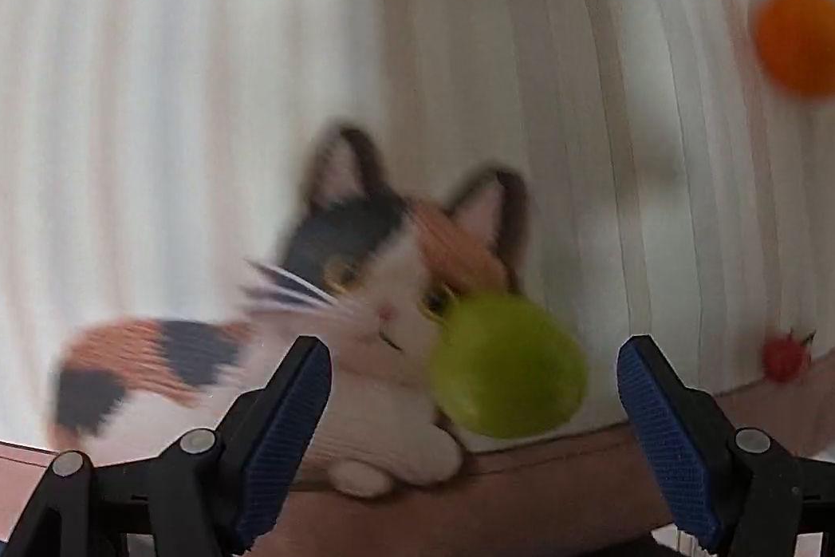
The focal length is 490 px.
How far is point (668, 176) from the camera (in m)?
0.219
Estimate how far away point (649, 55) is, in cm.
21.9
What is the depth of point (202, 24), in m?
0.193
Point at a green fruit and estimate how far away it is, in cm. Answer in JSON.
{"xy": [510, 373], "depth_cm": 16.4}
